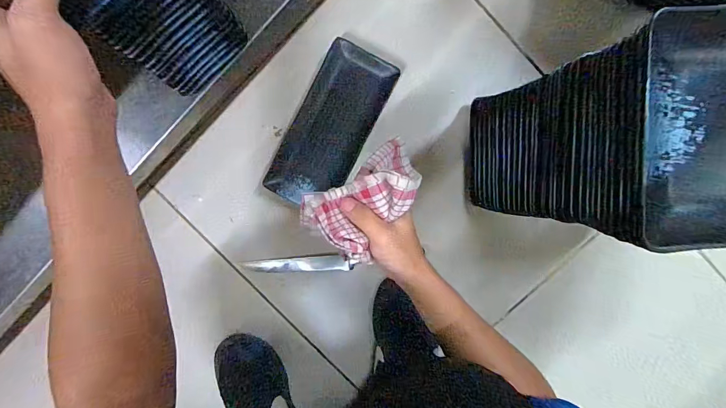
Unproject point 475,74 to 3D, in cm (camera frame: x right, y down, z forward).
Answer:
(17.6, -20.3, 57.7)

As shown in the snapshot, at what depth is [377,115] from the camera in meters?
0.583

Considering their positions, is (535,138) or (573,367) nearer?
(535,138)

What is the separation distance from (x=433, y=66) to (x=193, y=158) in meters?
0.426

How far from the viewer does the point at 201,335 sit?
63.5 centimetres

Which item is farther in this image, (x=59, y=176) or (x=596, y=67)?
(x=596, y=67)

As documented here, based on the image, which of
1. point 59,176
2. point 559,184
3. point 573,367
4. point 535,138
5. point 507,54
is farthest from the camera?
point 573,367

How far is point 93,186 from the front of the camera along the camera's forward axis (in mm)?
269

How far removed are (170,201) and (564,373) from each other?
3.044ft

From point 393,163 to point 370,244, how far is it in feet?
0.345

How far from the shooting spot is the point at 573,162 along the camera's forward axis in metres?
0.374

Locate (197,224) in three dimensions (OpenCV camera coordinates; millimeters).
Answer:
(-284, 36, 631)

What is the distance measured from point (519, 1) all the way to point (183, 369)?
32.68 inches

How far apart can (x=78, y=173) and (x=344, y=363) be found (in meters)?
0.516

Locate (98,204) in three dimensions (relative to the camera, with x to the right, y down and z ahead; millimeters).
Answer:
(-197, 0, 274)

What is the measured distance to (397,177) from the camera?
0.358 metres

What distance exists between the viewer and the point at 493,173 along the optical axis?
52.6cm

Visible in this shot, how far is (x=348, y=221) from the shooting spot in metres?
0.397

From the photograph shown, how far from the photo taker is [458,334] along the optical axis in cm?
40.9

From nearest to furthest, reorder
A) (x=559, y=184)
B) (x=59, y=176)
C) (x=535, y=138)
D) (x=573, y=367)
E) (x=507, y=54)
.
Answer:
(x=59, y=176) < (x=559, y=184) < (x=535, y=138) < (x=507, y=54) < (x=573, y=367)

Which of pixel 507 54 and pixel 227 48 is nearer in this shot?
pixel 227 48

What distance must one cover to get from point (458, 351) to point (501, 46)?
447 mm

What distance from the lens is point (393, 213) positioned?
382mm
